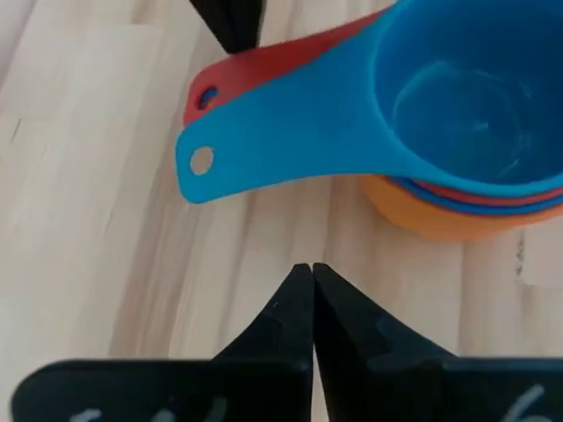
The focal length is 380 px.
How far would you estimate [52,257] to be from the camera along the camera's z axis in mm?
183

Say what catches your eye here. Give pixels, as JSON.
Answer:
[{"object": "light blue cup", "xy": [493, 87]}]

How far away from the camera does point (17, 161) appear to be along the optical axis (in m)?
0.202

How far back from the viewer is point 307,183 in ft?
0.571

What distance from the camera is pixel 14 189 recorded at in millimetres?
197

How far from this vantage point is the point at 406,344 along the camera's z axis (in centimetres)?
6.2

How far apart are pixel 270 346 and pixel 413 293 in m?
0.110

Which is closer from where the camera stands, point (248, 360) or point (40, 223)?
point (248, 360)

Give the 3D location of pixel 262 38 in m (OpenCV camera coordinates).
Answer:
(-0.010, -0.091, 0.199)

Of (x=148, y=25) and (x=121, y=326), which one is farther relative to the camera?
(x=148, y=25)

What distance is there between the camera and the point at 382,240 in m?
0.162

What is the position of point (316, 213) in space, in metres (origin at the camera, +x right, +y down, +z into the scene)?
(0.015, 0.001, 0.170)

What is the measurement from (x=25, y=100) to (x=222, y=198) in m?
0.136

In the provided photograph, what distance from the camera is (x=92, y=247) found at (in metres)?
0.181

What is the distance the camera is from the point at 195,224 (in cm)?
17.7

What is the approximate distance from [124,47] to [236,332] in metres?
0.168

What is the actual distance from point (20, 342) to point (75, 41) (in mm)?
167

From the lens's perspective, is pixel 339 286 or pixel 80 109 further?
pixel 80 109
